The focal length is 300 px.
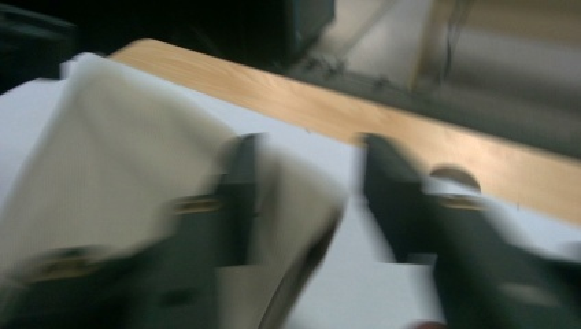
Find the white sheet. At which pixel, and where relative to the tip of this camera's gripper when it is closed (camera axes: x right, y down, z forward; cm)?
(356, 288), offset (3.9, 8.2, 10.0)

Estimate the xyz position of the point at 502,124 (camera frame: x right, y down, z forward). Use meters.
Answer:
(0.938, -0.178, 1.308)

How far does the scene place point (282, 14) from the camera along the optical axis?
133.8 cm

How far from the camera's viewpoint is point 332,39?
1.881 meters

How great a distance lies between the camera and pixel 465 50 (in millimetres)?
1725

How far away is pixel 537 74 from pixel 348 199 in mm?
1825

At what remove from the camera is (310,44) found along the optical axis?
1.828 metres

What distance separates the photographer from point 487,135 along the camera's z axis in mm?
1274

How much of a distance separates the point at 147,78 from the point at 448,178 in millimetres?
399

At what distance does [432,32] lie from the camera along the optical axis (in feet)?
4.272

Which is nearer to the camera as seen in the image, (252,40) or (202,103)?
(202,103)

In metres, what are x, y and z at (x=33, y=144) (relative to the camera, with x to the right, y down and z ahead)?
(-0.285, -0.022, 0.329)

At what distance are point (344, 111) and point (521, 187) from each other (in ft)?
0.654

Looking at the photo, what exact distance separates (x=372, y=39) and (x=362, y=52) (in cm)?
18.0

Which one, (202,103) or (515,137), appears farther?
(515,137)

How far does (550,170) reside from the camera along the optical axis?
0.968 ft

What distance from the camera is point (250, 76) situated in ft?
1.445

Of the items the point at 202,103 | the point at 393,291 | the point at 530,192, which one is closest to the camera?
the point at 393,291
